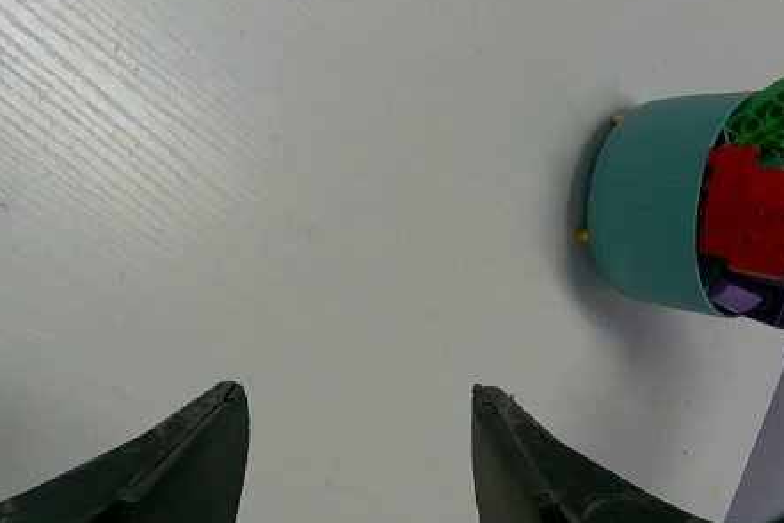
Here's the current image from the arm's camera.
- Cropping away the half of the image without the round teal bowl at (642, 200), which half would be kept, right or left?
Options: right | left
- right
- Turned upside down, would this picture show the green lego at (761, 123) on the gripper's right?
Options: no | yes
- no
